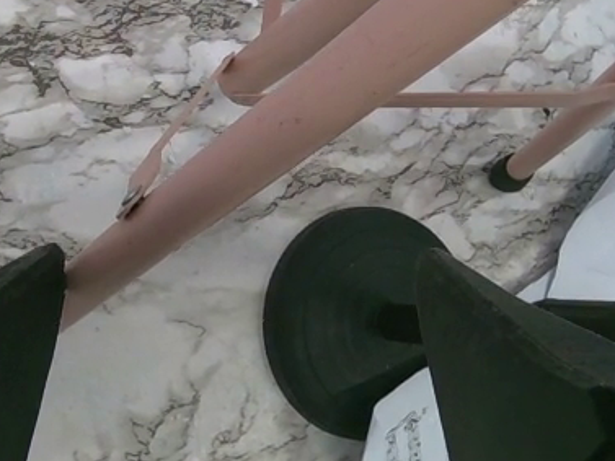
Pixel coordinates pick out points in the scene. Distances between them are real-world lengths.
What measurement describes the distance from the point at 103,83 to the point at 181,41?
43mm

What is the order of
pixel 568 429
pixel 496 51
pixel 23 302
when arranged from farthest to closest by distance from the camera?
pixel 496 51
pixel 23 302
pixel 568 429

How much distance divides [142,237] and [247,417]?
172 mm

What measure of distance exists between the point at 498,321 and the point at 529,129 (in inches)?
12.12

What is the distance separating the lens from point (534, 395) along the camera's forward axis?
0.290 ft

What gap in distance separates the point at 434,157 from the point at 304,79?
0.252m

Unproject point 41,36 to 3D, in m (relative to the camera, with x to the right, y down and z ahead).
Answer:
(-0.112, -0.082, 0.257)

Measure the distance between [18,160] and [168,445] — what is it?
0.437 ft

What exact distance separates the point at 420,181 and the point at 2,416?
0.860 ft

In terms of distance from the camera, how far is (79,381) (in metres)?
0.255

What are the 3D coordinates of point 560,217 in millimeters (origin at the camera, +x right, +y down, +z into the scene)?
(149, -8, 388)

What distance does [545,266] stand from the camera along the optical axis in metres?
0.378

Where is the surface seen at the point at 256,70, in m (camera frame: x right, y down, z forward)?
(-0.019, -0.061, 0.241)

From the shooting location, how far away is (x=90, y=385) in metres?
0.257

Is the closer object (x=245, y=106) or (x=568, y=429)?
(x=568, y=429)

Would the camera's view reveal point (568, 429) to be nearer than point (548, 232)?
Yes

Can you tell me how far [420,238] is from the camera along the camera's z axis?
320 mm

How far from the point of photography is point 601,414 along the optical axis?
0.071m

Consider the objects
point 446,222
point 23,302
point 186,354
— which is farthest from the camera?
point 446,222

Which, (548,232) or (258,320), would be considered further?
(548,232)

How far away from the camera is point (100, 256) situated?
144 mm

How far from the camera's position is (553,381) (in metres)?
0.082

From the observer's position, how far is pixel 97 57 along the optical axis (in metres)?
0.268
